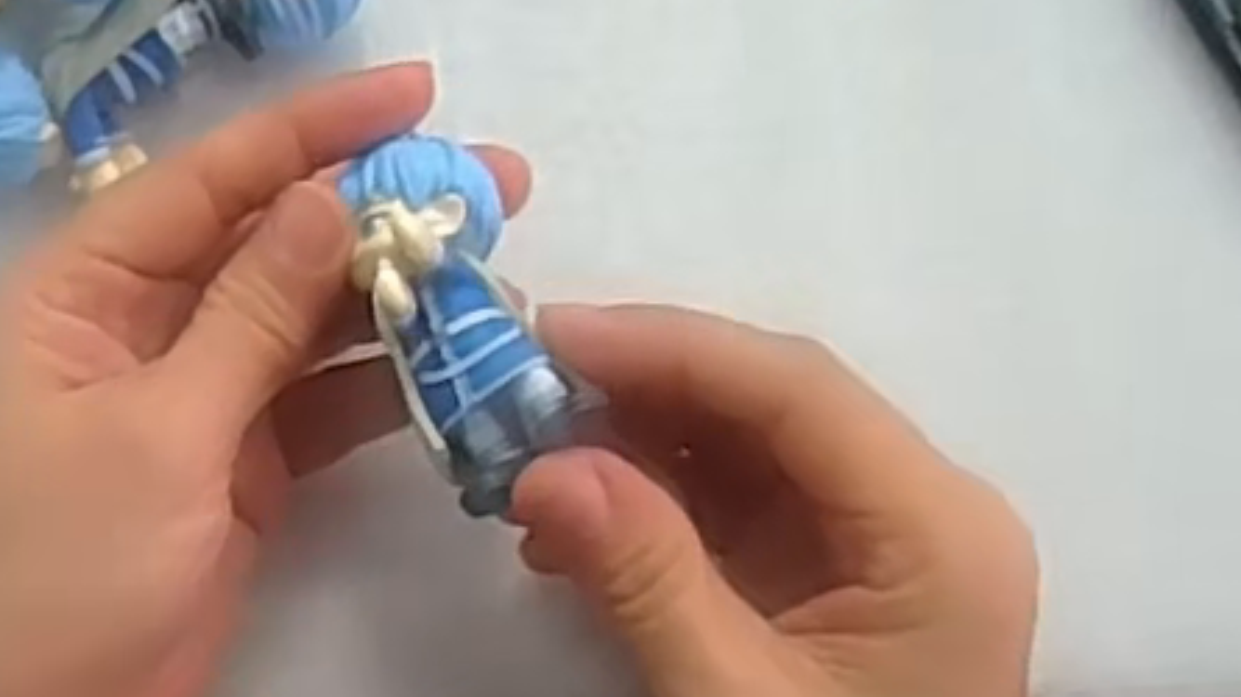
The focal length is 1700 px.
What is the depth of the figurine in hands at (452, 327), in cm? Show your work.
Edges: (355, 158), (510, 513)
Physical span ≈ 6.1 cm
Span in pixels = √((510 - 355)² + (513 - 158)²) = 387 px
Distance from the camera = focal length × physical span / span in pixels = 1700 × 6.1 / 387 = 26.8 cm
